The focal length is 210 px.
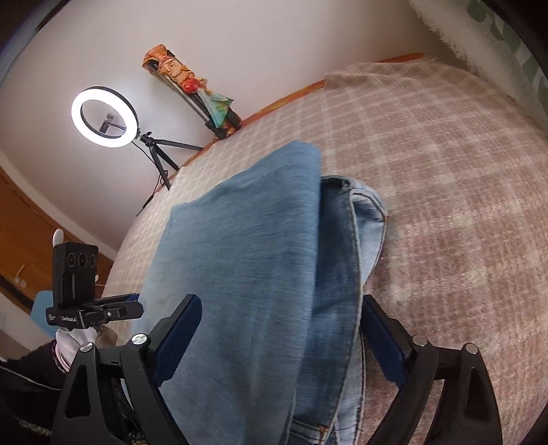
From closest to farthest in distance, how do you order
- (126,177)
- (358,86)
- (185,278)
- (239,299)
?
(239,299), (185,278), (358,86), (126,177)

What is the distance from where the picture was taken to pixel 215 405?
92 millimetres

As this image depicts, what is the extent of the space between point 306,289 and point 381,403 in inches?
2.90

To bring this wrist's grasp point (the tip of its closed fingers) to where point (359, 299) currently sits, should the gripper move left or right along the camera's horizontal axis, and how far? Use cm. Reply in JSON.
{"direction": "right", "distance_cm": 3.7}

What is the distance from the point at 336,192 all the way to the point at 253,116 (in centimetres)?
47.7

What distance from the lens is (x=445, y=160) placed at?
0.385ft

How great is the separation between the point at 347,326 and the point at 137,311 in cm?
20.5

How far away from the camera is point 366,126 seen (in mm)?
193

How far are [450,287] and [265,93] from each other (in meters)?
0.530

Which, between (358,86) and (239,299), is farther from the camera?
(358,86)

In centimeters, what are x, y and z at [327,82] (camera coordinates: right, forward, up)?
(9.3, 29.9, 27.8)

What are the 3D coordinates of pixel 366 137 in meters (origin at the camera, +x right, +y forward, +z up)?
(0.092, 0.183, 0.101)

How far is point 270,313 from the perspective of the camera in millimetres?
98

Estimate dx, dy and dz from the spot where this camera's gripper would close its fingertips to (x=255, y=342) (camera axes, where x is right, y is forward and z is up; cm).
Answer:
(-1.1, -3.3, -1.6)

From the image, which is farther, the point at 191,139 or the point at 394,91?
the point at 191,139

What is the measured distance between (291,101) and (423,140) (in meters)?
0.323

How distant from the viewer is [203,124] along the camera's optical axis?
1.714ft

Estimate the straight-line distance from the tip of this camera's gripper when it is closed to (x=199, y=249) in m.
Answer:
0.082

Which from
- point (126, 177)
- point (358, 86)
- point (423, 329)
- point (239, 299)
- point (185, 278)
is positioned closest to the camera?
point (423, 329)

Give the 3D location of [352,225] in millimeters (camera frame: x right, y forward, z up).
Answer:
(36, 96, 6)

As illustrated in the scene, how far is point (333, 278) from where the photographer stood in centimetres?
10.0

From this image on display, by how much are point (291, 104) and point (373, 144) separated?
269 millimetres

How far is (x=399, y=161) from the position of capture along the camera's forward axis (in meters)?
0.145

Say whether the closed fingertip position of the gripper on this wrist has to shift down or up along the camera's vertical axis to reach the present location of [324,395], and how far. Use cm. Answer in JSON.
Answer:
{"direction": "down", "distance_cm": 4.1}

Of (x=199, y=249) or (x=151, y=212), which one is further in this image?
(x=151, y=212)

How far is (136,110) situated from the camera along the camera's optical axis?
0.462 m

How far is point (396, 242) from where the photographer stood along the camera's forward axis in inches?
4.52
